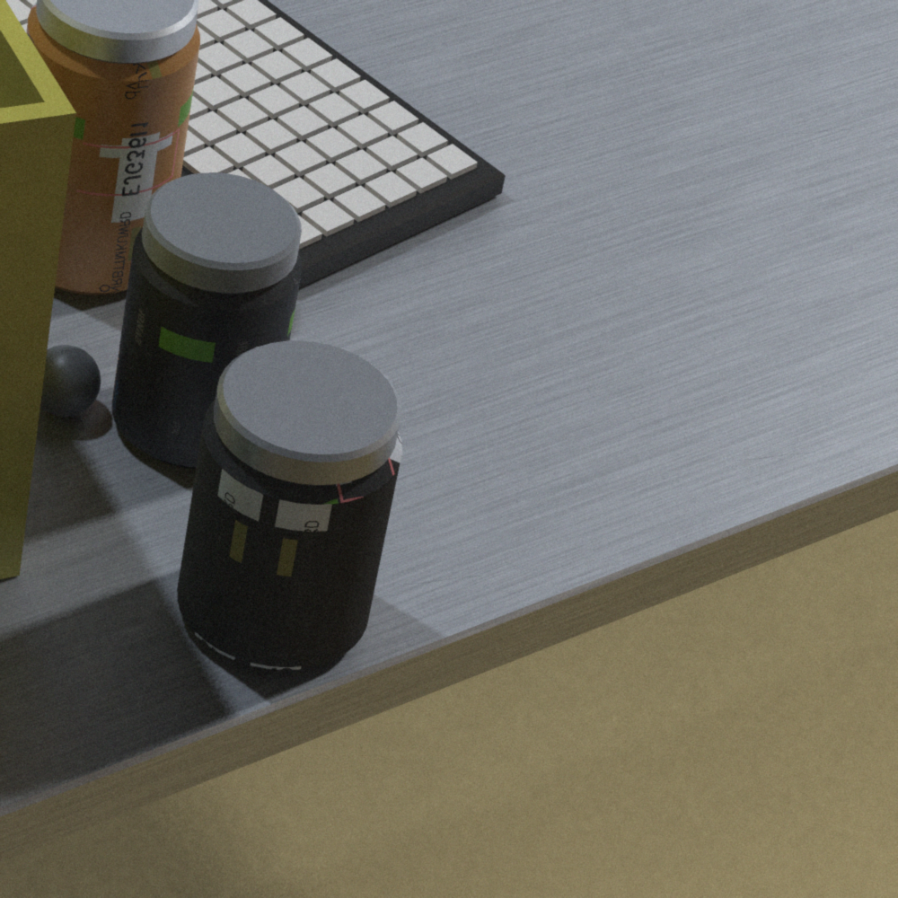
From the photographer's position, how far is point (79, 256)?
1.61 meters

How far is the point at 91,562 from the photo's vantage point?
1.51 m

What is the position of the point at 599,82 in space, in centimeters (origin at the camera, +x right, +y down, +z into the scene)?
(7.0, -17.1, 181.5)

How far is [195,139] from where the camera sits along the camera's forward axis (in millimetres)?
1700

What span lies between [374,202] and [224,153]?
7.0 centimetres

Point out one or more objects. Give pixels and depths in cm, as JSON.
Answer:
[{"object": "ball", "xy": [69, 381], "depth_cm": 155.2}]

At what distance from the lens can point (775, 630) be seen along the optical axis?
270.0cm

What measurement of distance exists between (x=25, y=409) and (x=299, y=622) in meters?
0.13

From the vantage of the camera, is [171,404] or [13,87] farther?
[171,404]

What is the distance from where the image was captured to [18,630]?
1472mm

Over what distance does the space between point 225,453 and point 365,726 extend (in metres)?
1.15

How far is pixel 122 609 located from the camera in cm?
149.1

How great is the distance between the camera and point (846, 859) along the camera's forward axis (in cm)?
254.1

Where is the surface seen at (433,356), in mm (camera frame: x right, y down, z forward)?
(-7, -39, 1639)

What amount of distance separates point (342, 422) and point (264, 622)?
86mm

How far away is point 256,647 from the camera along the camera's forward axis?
1.46 metres

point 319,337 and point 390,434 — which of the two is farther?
point 319,337
